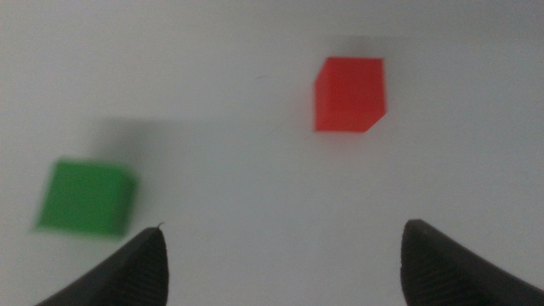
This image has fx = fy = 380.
Estimate the green cube's real width, not how big it looks in the image.
1: 0.07m
2: 0.04m
1

What's the depth to the green cube?
1: 1.20m
2: 0.58m
3: 0.28m
3

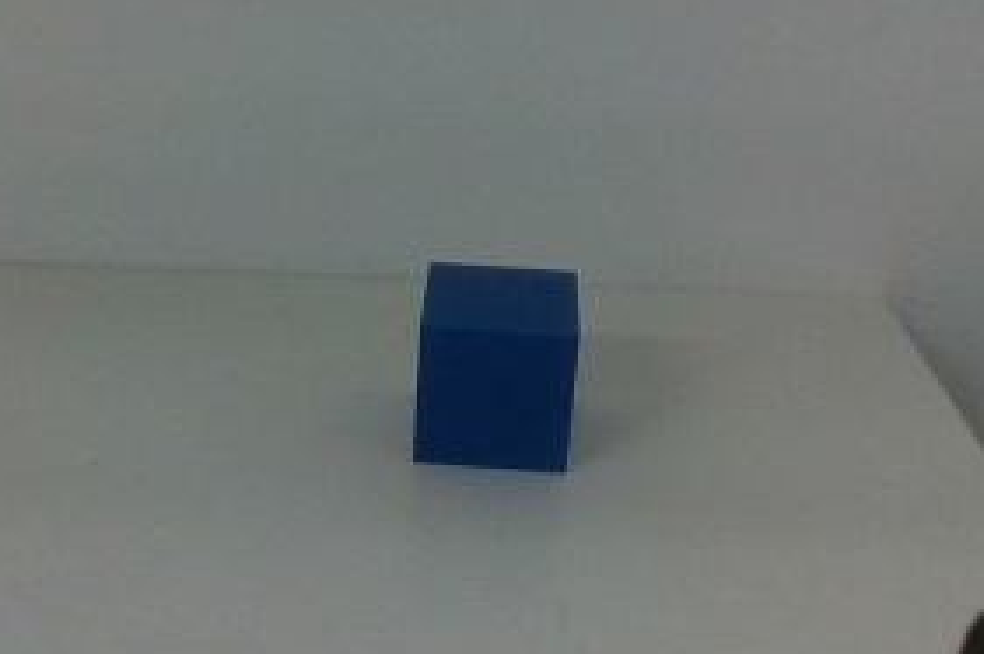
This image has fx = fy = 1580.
Estimate the blue cube's real width, not how big it looks in the image.
1: 0.02m
2: 0.01m
3: 0.05m
4: 0.03m
3

What's the depth to the blue cube?
1: 0.50m
2: 0.28m
1

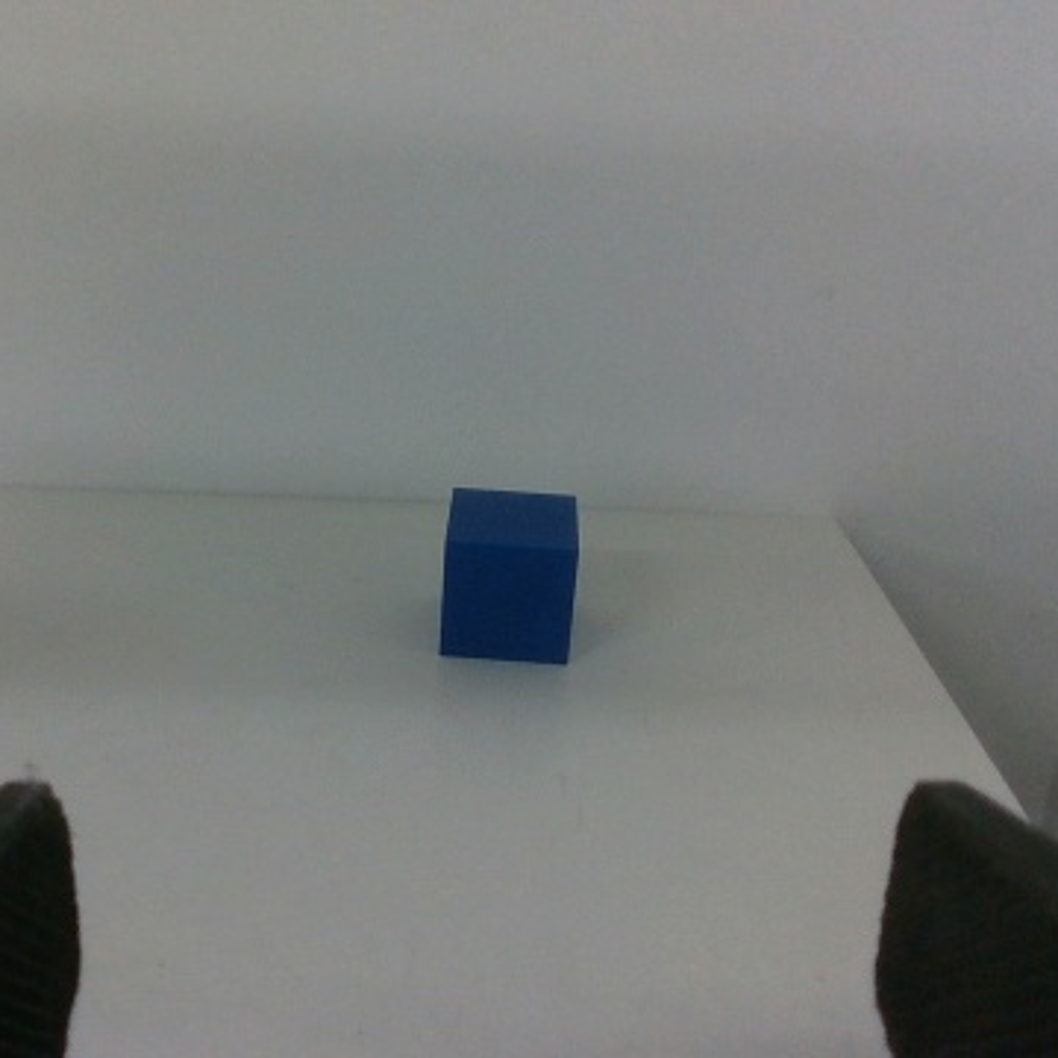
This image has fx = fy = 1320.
What's the depth to the blue cube?
1: 0.50m
2: 0.91m
1

